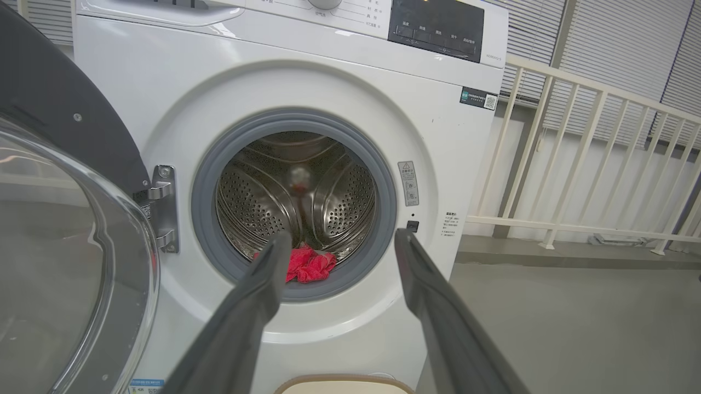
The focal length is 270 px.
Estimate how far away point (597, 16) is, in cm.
136.0
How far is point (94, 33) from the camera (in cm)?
31.4
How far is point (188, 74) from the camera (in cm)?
34.6
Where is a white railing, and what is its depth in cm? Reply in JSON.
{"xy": [607, 220], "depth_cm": 177.9}
